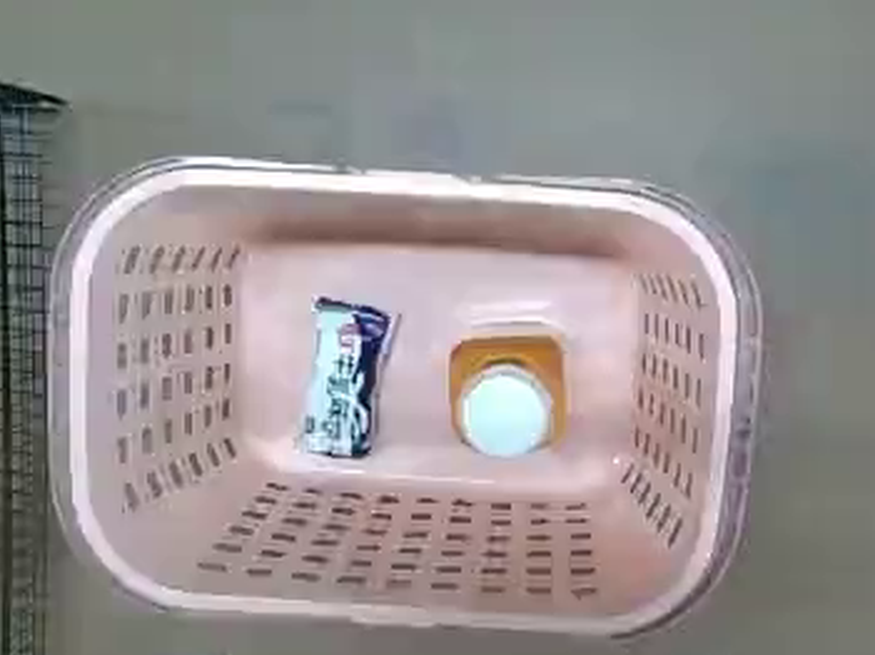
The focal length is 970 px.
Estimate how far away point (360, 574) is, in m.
0.47
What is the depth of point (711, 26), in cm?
55.0
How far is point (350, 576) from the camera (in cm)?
46.1
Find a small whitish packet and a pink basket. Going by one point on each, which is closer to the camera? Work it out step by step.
Small whitish packet: at (352, 334), depth ≈ 55.5 cm
Pink basket: at (193, 267), depth ≈ 49.9 cm
Depths: 49.9 < 55.5
Closer: pink basket
